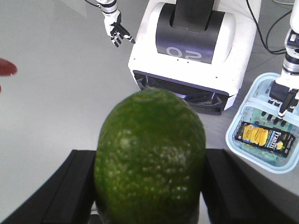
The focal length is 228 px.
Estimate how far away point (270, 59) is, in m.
1.124
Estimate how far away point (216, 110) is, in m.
1.005
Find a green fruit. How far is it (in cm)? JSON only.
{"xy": [149, 154], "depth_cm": 8.8}
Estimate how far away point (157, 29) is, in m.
0.787
